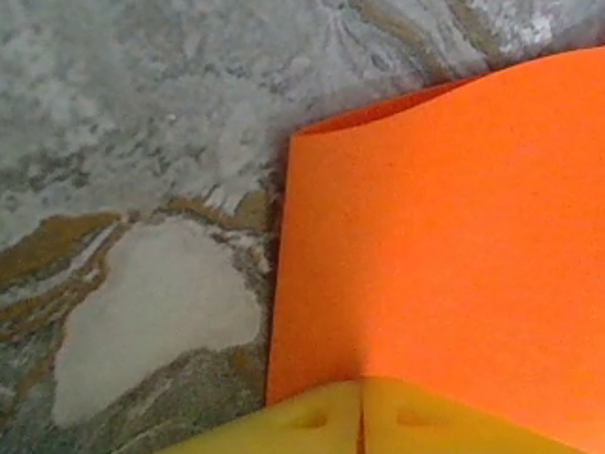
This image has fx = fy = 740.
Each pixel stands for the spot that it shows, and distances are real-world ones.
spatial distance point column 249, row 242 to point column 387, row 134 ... 0.018 meters
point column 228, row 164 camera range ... 0.065 meters
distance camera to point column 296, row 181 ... 0.071 meters
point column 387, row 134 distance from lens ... 0.076 meters
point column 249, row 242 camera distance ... 0.071 meters
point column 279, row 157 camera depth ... 0.069 meters
